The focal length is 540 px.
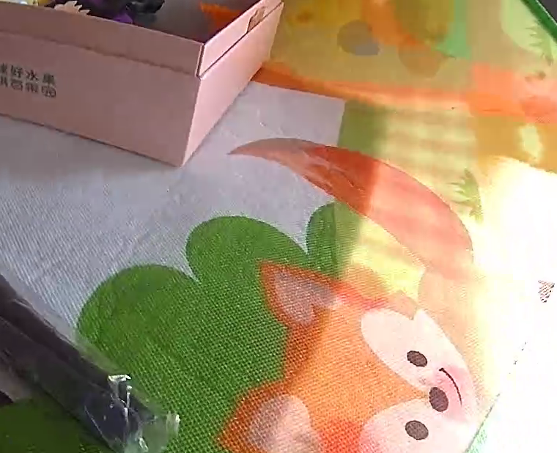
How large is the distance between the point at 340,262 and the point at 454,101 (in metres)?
0.217

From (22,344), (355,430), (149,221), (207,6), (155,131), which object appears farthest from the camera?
(207,6)

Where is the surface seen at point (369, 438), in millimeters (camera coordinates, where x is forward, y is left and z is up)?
(179, -33, -73)

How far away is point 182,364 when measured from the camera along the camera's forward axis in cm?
18.2

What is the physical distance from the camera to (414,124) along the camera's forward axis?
0.385 meters

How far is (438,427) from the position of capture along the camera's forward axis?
0.191 m

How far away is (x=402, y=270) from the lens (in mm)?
262

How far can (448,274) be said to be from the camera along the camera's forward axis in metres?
0.269

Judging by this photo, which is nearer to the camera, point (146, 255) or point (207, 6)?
point (146, 255)

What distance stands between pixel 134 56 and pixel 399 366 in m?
0.182

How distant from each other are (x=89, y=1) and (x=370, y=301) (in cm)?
27.2

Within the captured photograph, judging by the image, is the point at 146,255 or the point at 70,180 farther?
the point at 70,180

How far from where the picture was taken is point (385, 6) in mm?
441

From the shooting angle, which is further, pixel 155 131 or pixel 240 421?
pixel 155 131

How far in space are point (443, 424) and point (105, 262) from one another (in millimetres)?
146

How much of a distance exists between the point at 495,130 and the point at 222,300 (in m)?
0.272

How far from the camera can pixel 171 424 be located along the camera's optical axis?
162 mm

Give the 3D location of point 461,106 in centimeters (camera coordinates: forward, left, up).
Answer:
(39.9, -14.0, 9.6)

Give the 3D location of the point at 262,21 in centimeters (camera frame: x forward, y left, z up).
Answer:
(35.0, 0.7, 13.9)

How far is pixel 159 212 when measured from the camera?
0.797 feet

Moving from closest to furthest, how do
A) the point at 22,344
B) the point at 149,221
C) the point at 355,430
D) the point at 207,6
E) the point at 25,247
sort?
1. the point at 22,344
2. the point at 355,430
3. the point at 25,247
4. the point at 149,221
5. the point at 207,6

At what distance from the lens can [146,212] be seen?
0.241 meters

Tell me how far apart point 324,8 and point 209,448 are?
0.394 meters
